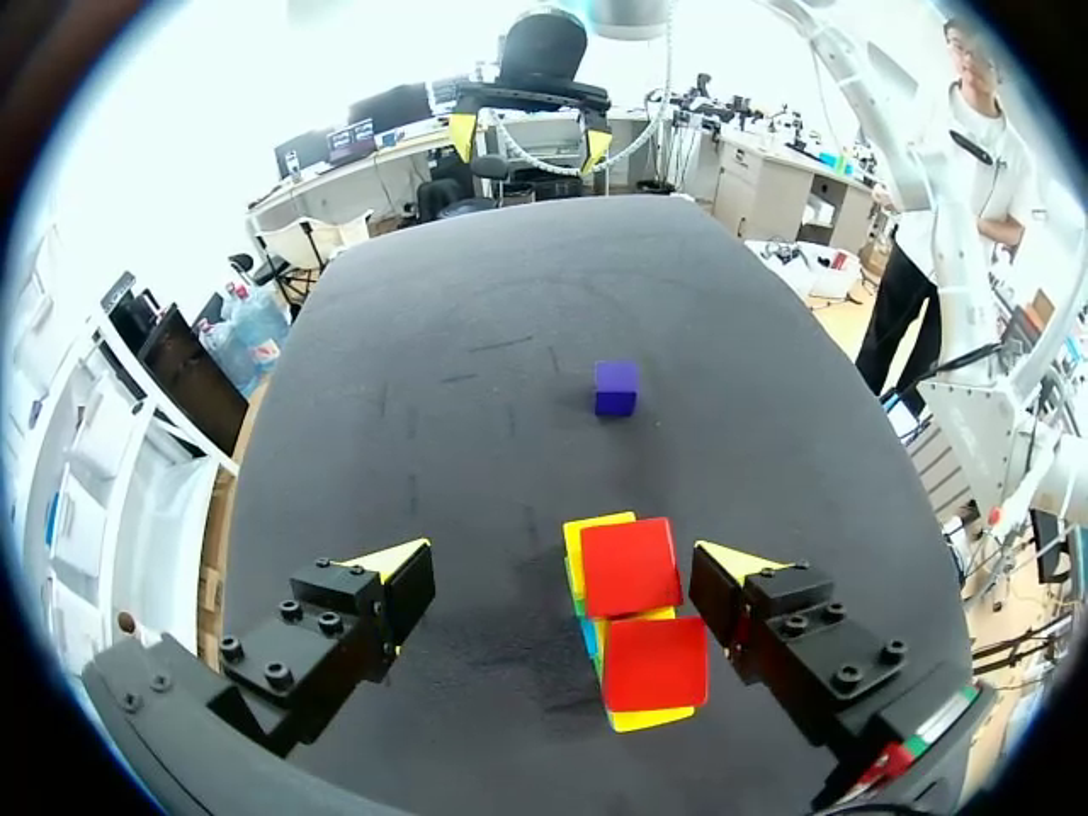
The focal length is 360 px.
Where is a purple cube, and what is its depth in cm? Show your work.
Position in the image: (617, 374)
Edge pixels: (616, 361), (616, 415)
Size in pixels = 415 - 361 = 54 px
Physical size ≈ 4.2 cm
Distance from the camera = focal length · physical size / size in pixels = 360 · 4.2 / 54 = 28.0 cm
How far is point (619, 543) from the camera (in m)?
0.11
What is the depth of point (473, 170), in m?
1.52
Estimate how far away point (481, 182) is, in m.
1.82
